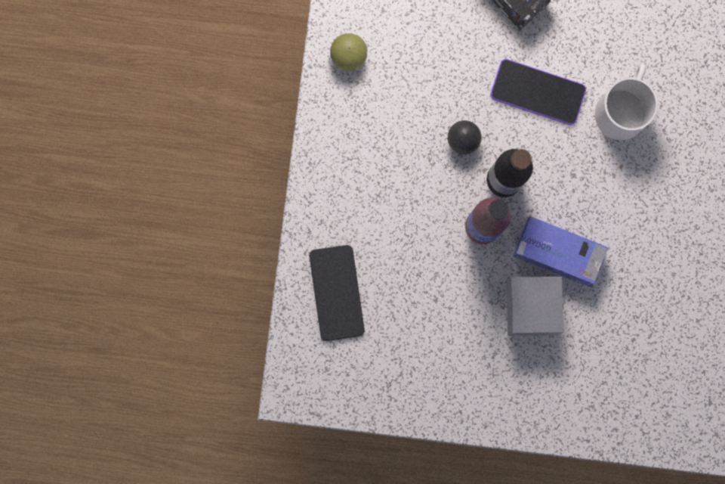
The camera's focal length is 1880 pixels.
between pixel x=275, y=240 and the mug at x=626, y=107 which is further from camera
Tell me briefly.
Of pixel x=275, y=240 and the mug at x=626, y=107, the more remote from the camera is pixel x=275, y=240.
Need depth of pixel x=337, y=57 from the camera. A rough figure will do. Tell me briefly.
Pixel x=337, y=57 has a depth from the camera of 3.1 metres.
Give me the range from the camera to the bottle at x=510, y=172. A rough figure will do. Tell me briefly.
The depth of the bottle at x=510, y=172 is 3.0 metres.
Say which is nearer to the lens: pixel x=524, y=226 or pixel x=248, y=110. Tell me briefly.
Between pixel x=524, y=226 and pixel x=248, y=110, the one more in the foreground is pixel x=524, y=226.
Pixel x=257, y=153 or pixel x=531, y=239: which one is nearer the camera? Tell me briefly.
Of pixel x=257, y=153 and pixel x=531, y=239, the one in front from the camera's view is pixel x=531, y=239.
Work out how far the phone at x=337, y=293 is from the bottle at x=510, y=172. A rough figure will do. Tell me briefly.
The distance from the phone at x=337, y=293 to the bottle at x=510, y=172 is 0.4 metres.
